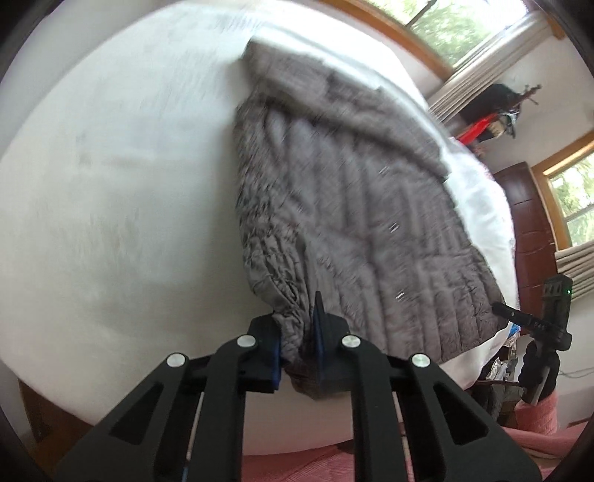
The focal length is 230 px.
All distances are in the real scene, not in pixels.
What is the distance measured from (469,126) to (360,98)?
2311 mm

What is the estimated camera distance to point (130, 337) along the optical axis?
0.442 feet

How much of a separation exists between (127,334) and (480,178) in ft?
3.17

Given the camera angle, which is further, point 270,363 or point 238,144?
point 238,144

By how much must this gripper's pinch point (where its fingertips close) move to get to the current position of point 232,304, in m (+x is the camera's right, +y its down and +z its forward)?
(-0.055, 0.017, 0.050)

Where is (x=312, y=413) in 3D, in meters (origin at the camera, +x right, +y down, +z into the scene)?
(0.014, 0.168, 0.177)

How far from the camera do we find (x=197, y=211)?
0.640 feet

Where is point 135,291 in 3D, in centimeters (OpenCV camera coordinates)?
(-13.4, 4.0, 14.8)

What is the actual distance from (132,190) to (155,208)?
0.04 m

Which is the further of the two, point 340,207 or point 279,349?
point 340,207

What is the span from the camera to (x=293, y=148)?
263 millimetres

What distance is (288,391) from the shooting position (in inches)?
7.04

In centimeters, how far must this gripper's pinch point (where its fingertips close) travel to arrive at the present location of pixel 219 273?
8.6

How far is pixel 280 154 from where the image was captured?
0.25 metres

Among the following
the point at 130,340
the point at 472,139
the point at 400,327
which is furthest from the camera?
the point at 472,139

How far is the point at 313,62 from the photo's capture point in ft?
1.13

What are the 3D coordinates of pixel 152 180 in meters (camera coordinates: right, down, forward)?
(-0.144, -0.062, 0.184)

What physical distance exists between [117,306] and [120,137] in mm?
187

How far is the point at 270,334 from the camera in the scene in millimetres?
86

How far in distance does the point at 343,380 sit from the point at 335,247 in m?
0.18

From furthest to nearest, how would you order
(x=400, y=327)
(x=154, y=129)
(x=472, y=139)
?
1. (x=472, y=139)
2. (x=400, y=327)
3. (x=154, y=129)

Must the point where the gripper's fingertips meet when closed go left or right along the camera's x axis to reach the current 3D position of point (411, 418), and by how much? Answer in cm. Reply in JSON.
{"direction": "right", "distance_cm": 3.7}

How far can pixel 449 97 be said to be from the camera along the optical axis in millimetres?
1431

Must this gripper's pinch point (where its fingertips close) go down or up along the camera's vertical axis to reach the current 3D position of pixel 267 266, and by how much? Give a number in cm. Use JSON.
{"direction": "up", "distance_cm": 2.2}

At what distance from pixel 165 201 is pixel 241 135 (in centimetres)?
11.5

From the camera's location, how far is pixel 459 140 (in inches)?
67.95
